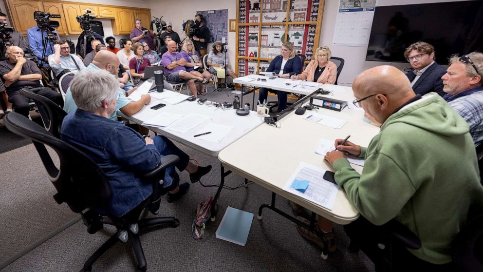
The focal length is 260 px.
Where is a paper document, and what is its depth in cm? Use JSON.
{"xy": [314, 186], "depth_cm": 112.0}
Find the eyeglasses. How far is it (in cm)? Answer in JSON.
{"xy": [359, 101], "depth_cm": 110.4}
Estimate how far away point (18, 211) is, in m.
1.873
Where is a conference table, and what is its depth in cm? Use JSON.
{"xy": [297, 147], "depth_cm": 142.1}
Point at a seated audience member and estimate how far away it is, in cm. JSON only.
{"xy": [120, 144], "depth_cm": 120.2}
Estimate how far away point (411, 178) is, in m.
0.884
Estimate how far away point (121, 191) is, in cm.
127.8
